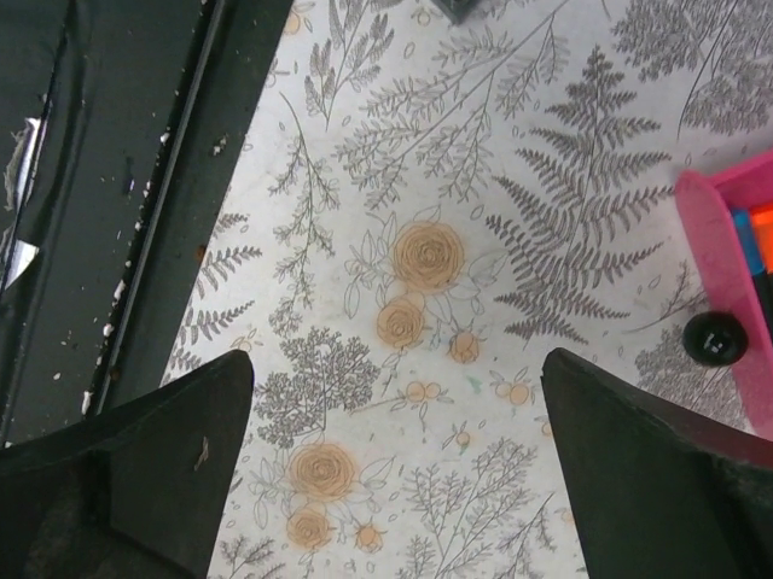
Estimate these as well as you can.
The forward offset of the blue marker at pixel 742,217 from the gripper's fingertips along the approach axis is 11.0 centimetres.
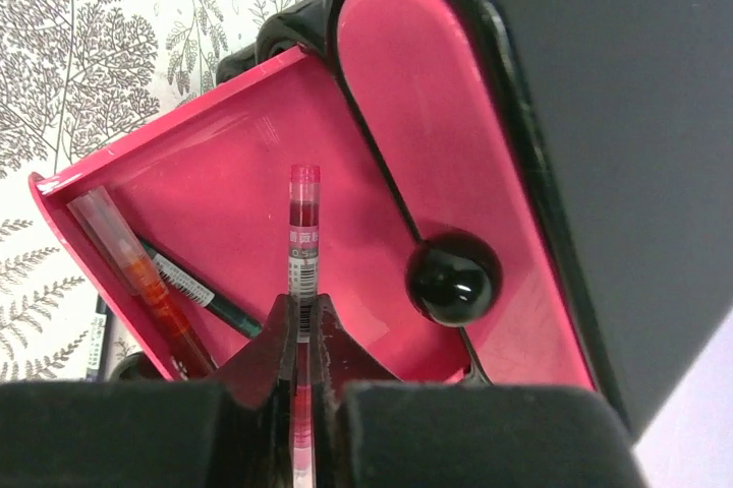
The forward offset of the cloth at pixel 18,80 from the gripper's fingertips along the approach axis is 11.2 centimetres.
